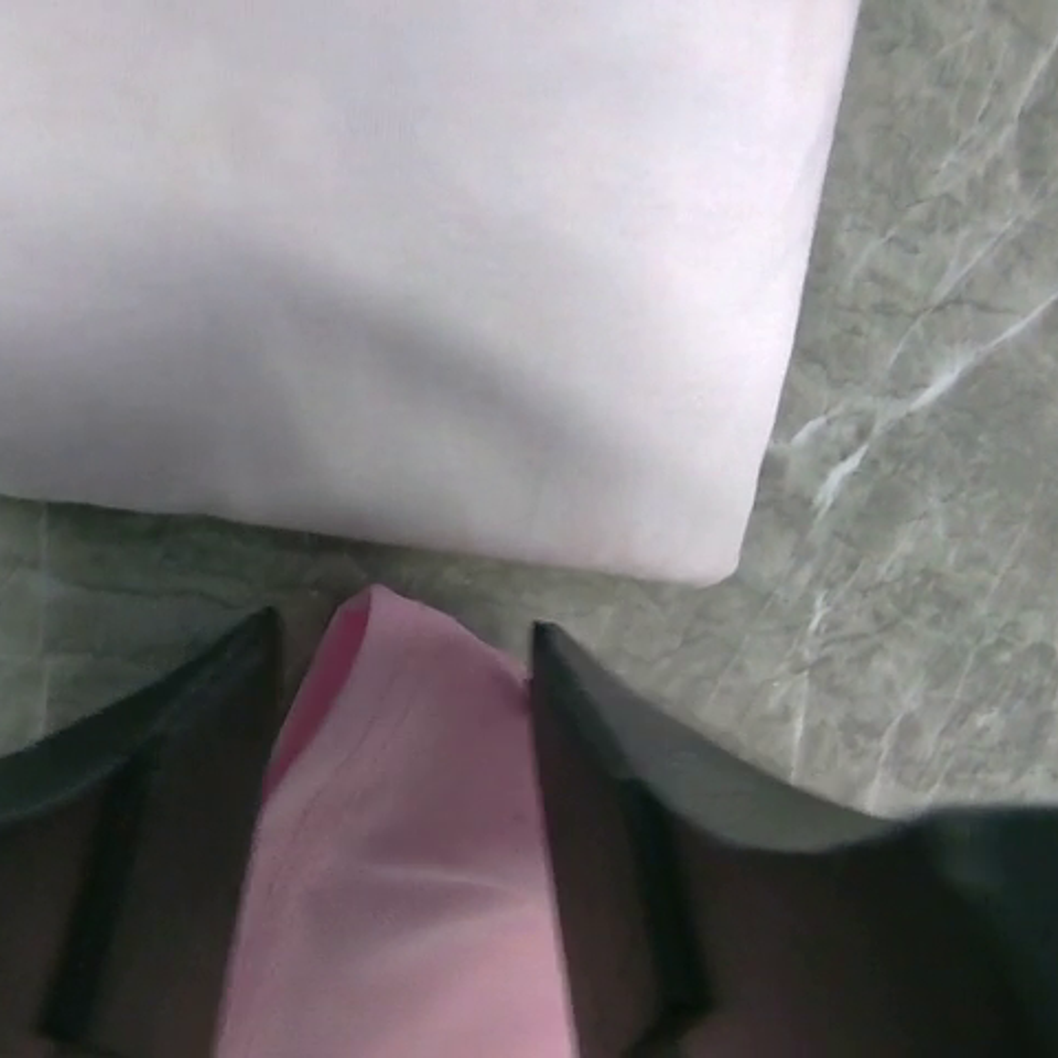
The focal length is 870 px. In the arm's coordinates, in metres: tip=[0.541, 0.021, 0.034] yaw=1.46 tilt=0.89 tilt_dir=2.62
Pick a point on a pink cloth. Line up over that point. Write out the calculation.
Pink cloth: at (397, 924)
Going straight down, the gripper lands at: (401, 637)
Gap right in the image ≈ 0.001 m
Gap up in the image ≈ -0.054 m
Image right, in the arm's axes = (cos(yaw), sin(yaw)) = (cos(1.46), sin(1.46)) = (0.111, 0.994)
Image up, in the arm's axes = (-sin(yaw), cos(yaw)) = (-0.994, 0.111)
Move = gap right × image right + gap up × image up = 0.001 × (0.111, 0.994) + (-0.054) × (-0.994, 0.111) = (0.054, -0.005) m
Goal = tip + move = (0.541, 0.021) + (0.054, -0.005) = (0.595, 0.016) m
Distance to move = √(0.054² + (-0.005)²) = 0.054 m
Already lined up (within 0.02 m)? 0.054 ≥ 0.02, so no
